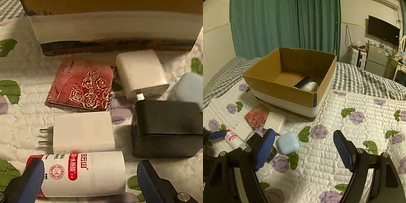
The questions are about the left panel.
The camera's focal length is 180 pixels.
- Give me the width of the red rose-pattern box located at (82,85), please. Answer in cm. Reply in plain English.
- Measured across, the red rose-pattern box located at (82,85) comes to 6.6 cm.
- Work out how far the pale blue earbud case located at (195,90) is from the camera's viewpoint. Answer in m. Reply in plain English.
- The camera is separated from the pale blue earbud case located at (195,90) by 0.168 m.
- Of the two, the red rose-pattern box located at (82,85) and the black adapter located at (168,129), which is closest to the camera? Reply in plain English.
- Of the red rose-pattern box located at (82,85) and the black adapter located at (168,129), nearest the camera position is the black adapter.
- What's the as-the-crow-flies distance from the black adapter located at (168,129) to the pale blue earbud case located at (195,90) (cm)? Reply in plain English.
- The vector from the black adapter located at (168,129) to the pale blue earbud case located at (195,90) has a length of 7.9 cm.
